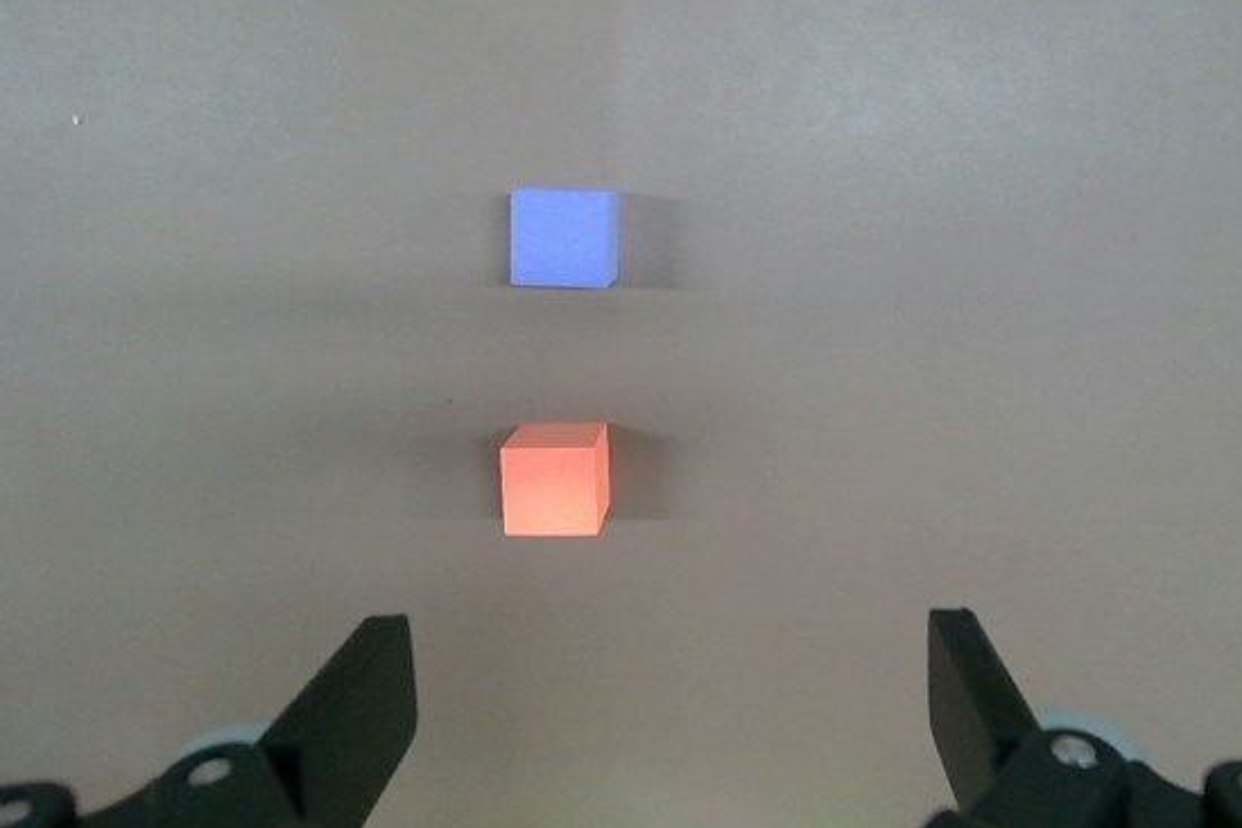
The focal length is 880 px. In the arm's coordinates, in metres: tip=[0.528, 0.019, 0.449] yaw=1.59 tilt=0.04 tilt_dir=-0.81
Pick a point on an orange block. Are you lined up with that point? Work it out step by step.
Orange block: pixel (555, 476)
Going straight down, the gripper lands at: (725, 302)
Error right in the image ≈ -0.111 m
Error up in the image ≈ -0.105 m
Image right, in the arm's axes = (cos(yaw), sin(yaw)) = (cos(1.59), sin(1.59)) = (-0.019, 1.000)
Image up, in the arm's axes = (-sin(yaw), cos(yaw)) = (-1.000, -0.019)
Move = error right × image right + error up × image up = -0.111 × (-0.019, 1.000) + (-0.105) × (-1.000, -0.019) = (0.107, -0.109) m
Target = tip + move = (0.528, 0.019) + (0.107, -0.109) = (0.635, -0.090) m
Length of the move = √(0.107² + (-0.109)²) = 0.153 m
Lined up (within 0.02 m)? 0.153 ≥ 0.02, so no
